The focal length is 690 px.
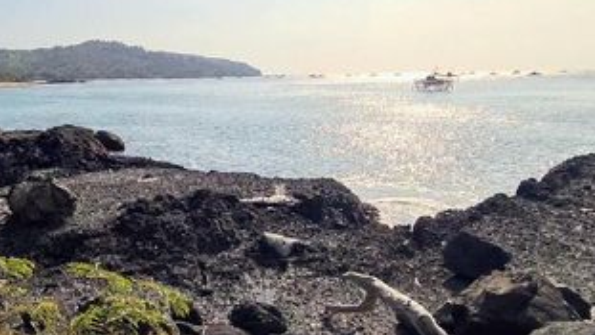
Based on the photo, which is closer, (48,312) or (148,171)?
(48,312)

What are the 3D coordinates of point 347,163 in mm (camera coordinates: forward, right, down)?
(28032, 1873, -139)

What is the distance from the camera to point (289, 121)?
165ft

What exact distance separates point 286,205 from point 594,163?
39.9 feet

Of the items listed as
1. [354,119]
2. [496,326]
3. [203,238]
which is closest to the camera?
[496,326]

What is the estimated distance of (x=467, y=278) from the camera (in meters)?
11.9

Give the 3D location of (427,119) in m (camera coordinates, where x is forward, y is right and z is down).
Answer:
(57.88, 10.10, -3.78)

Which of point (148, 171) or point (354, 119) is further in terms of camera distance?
point (354, 119)

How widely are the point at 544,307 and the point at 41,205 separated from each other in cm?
789

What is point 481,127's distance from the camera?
156 feet

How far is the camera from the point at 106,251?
10764 mm

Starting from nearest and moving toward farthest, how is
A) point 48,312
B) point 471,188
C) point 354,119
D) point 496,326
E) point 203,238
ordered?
point 48,312 < point 496,326 < point 203,238 < point 471,188 < point 354,119

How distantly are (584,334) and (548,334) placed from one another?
40cm

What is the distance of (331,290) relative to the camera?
34.9 feet

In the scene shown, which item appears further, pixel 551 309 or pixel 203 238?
pixel 203 238

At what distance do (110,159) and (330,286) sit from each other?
33.1 ft

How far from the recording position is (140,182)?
15.5m

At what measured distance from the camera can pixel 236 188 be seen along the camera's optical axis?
52.4 ft

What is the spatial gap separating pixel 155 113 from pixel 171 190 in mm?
39725

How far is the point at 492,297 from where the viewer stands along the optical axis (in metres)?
8.51

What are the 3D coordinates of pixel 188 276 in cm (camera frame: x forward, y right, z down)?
(1046, -167, 167)

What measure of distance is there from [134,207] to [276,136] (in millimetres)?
26038

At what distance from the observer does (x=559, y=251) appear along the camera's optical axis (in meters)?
13.6
